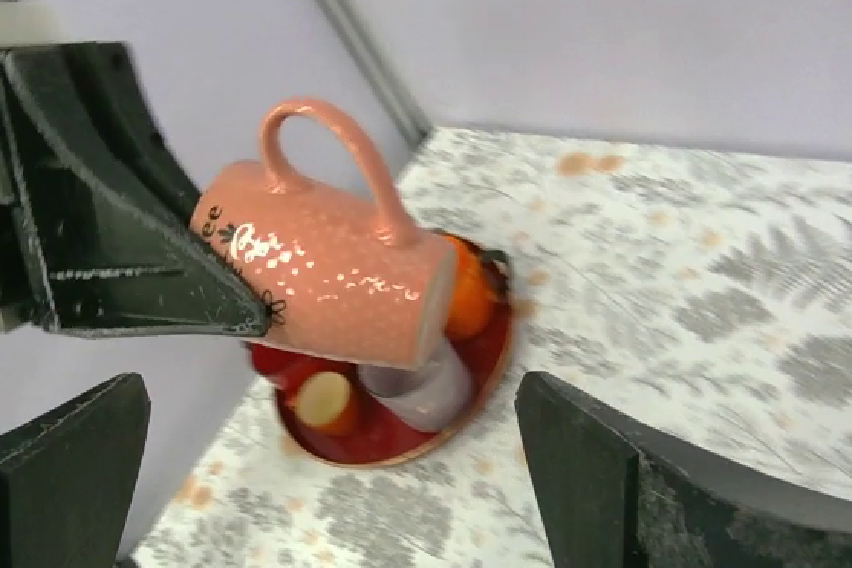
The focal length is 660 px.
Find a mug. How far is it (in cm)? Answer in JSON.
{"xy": [349, 271], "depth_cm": 21.9}
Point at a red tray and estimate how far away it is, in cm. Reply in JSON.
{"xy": [384, 443], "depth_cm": 68.9}
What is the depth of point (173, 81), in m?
0.74
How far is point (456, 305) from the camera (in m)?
0.66
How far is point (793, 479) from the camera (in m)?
0.48
